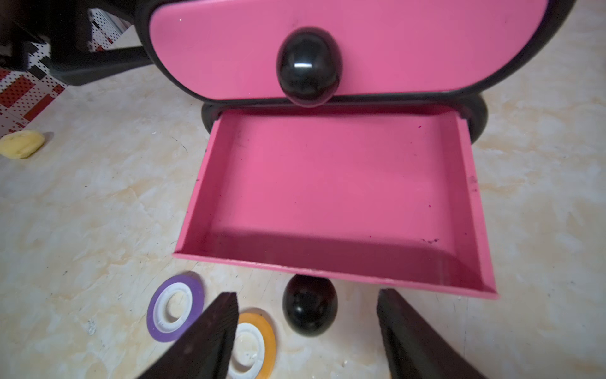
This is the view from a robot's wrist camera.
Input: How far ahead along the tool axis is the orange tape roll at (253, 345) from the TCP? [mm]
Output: 46 millimeters
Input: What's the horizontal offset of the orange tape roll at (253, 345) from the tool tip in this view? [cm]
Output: left by 4.6 centimeters
